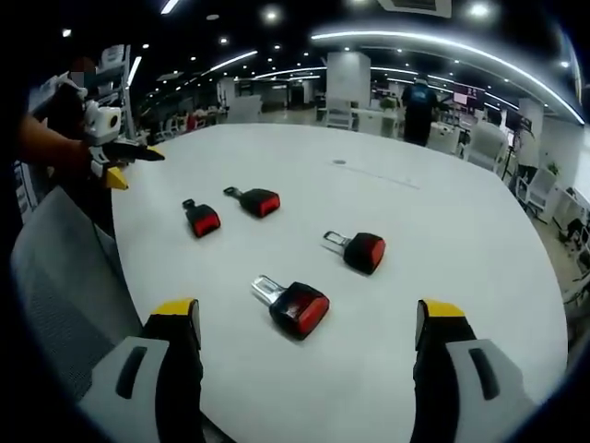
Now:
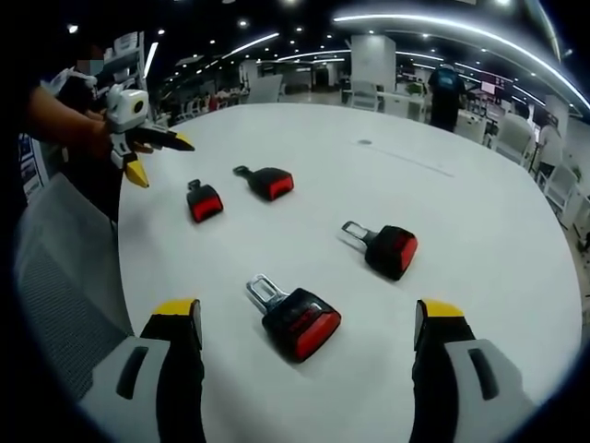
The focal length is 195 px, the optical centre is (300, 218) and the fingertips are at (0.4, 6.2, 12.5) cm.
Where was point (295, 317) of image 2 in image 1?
[295, 304]
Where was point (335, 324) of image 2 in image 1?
[326, 306]
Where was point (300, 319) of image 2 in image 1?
[298, 305]
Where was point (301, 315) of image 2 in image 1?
[299, 301]
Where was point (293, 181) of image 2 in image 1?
[279, 200]
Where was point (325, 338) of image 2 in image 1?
[320, 317]
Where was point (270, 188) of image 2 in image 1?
[261, 206]
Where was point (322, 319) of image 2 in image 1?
[316, 303]
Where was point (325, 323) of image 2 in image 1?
[319, 306]
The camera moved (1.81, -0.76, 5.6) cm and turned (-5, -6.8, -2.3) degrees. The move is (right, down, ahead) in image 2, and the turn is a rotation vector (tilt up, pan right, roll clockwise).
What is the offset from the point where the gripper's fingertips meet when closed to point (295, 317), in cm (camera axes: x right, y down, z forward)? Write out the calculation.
Match in image 1: (295, 304)
Lens distortion: too large to triangulate
Depth ≈ 13.2 cm
Right of the camera ≈ -0.3 cm
Down from the camera ≈ 7.4 cm
Offset = (right, down, depth) - fingertips = (-0.3, 7.4, 13.2) - (0.4, 6.2, 12.5) = (-0.7, 1.2, 0.7) cm
Between the fingers? maybe
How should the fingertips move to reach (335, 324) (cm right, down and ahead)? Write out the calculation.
Match in image 1: (326, 306)
Lens distortion: too large to triangulate
Depth ≈ 13.7 cm
Right of the camera ≈ 2.8 cm
Down from the camera ≈ 8.4 cm
Offset = (right, down, depth) - fingertips = (2.8, 8.4, 13.7) - (0.4, 6.2, 12.5) = (2.4, 2.2, 1.2) cm
Between the fingers? no
